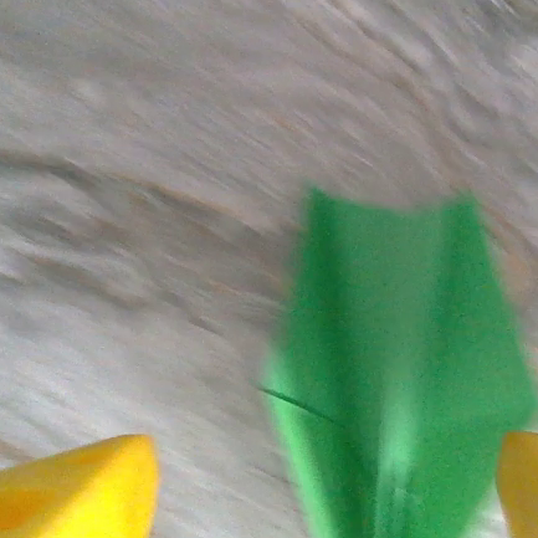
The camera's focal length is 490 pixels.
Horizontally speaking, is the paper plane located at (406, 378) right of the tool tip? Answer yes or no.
yes

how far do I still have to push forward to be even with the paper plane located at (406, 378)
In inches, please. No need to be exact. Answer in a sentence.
In the gripper's forward direction, the gap from the tips to the paper plane located at (406, 378) measures 4 in.

